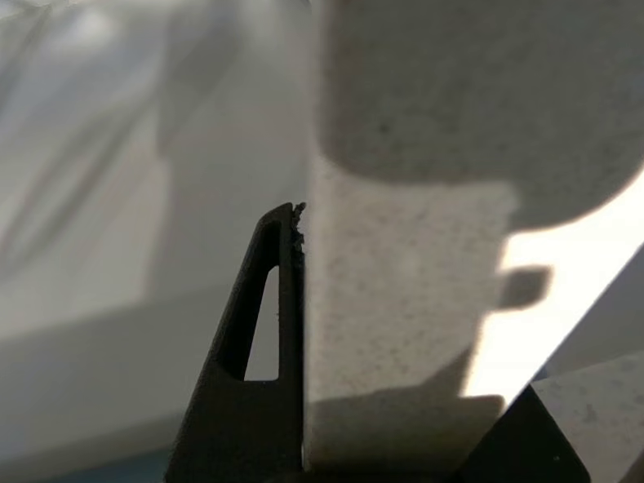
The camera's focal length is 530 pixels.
**From the camera's point of view, how much farther is point (46,186) than point (56,395)? No need to be exact. Answer in a sentence.**
The distance from the camera to point (46,186) minus the distance to point (56,395) comes out to 12 cm.

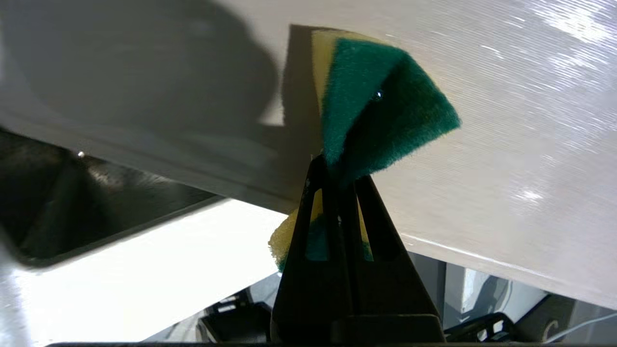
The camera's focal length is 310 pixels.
**From the camera's point of view, how much farther is point (55,216) than point (24,237)? No need to be exact. Answer in a sentence.**
The distance from the camera to point (55,216) minus the distance to point (24,237) comes out to 4 cm.

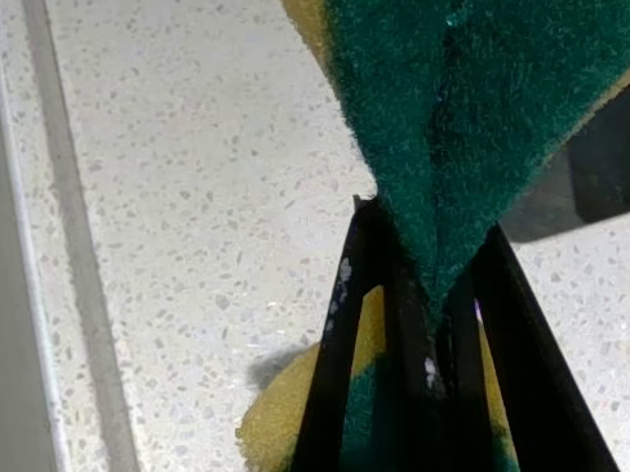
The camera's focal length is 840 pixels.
**From the camera's point of view, how much farther is point (112,44) than point (625,252)? No need to be exact. Answer in a sentence.**
The distance from the camera to point (112,44) minus the distance to point (625,252) comes out to 6 cm.

